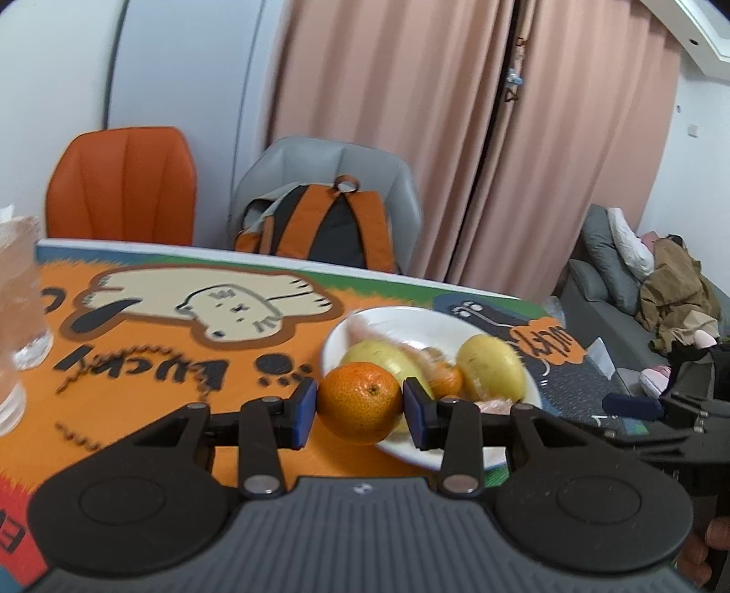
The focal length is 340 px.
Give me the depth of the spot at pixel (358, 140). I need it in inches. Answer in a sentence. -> Measured from the camera, the spot at pixel (358, 140) is 55.0 inches away.
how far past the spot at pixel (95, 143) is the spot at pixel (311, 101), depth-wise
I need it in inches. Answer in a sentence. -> The spot at pixel (311, 101) is farther from the camera than the spot at pixel (95, 143) by 23.4 inches.
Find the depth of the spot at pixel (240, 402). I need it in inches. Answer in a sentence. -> In camera coordinates, the spot at pixel (240, 402) has a depth of 10.3 inches.
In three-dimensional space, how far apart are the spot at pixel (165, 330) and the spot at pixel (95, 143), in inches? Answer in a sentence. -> Taking depth into account, the spot at pixel (165, 330) and the spot at pixel (95, 143) are 33.5 inches apart.
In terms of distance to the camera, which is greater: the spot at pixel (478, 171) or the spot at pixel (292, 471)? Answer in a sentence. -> Depth comparison of the spot at pixel (478, 171) and the spot at pixel (292, 471): the farther is the spot at pixel (478, 171).
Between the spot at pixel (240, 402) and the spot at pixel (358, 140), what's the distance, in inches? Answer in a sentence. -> In the real scene, the spot at pixel (240, 402) and the spot at pixel (358, 140) are separated by 55.1 inches, point to point.
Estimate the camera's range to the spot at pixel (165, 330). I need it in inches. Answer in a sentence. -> The spot at pixel (165, 330) appears at a camera distance of 12.3 inches.
